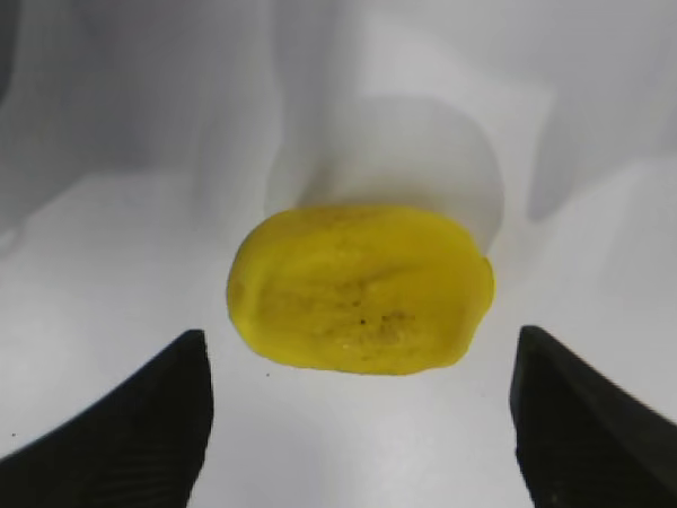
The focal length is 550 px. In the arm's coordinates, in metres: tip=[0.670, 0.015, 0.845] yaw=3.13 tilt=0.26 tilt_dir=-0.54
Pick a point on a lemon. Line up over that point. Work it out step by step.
Lemon: pixel (361, 287)
Going straight down, the gripper lands at: (364, 352)
Gap right in the picture ≈ -0.001 m
Gap up in the picture ≈ 0.015 m
Picture right, in the arm's axes = (cos(yaw), sin(yaw)) = (cos(3.13), sin(3.13)) = (-1.000, 0.012)
Picture up, in the arm's axes = (-sin(yaw), cos(yaw)) = (-0.012, -1.000)
Move = gap right · picture right + gap up · picture up = -0.001 · (-1.000, 0.012) + 0.015 · (-0.012, -1.000) = (0.001, -0.015) m
Goal = tip + move = (0.670, 0.015) + (0.001, -0.015) = (0.671, 0.000) m
Length of the move = √(0.001² + (-0.015)²) = 0.015 m
Lined up before the move (within 0.02 m)? 0.015 < 0.02, so yes
